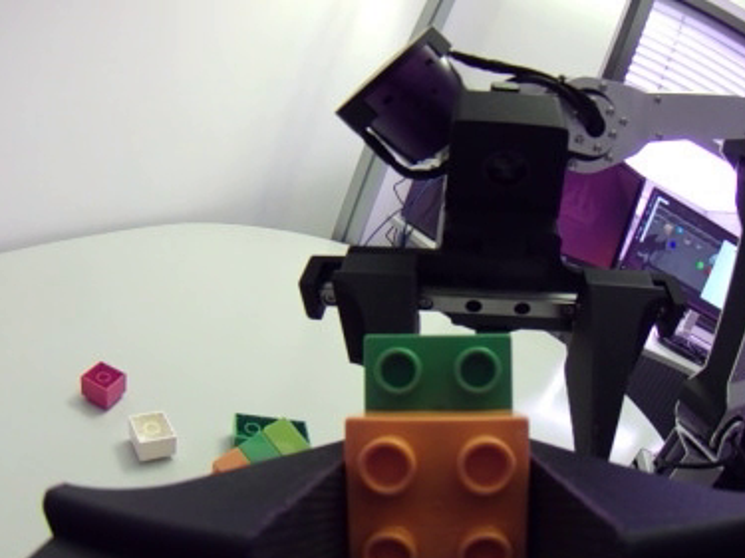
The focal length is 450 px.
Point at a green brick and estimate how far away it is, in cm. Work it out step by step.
Pixel: (428, 370)
Edges: (366, 372), (511, 372)
Span in pixels = 511 − 366 = 145 px
Real span ≈ 3.0 cm
Distance from the camera = focal length × real span / span in pixels = 450 × 3.0 / 145 = 9.3 cm
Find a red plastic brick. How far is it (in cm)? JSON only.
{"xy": [102, 378], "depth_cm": 30.9}
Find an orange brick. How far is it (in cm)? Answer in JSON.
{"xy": [438, 463], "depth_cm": 8.2}
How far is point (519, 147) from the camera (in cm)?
15.1
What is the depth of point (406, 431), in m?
0.082
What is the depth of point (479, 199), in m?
0.169
